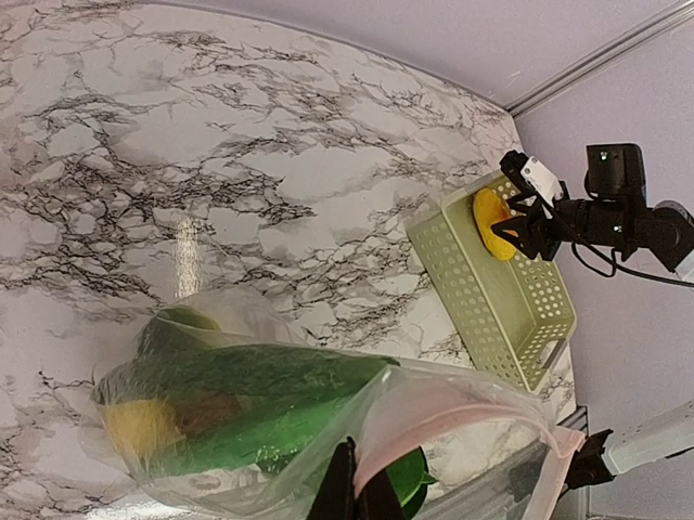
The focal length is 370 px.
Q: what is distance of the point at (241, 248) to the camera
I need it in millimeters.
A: Looks like 368 mm.
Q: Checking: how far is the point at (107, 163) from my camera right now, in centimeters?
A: It's roughly 30.9 cm from the lens.
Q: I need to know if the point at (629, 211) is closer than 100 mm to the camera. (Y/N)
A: N
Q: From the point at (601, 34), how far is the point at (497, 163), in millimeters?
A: Best guess: 385 mm.
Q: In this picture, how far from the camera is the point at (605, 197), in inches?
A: 14.1 in from the camera.
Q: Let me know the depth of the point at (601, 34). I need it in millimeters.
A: I'd estimate 533 mm.
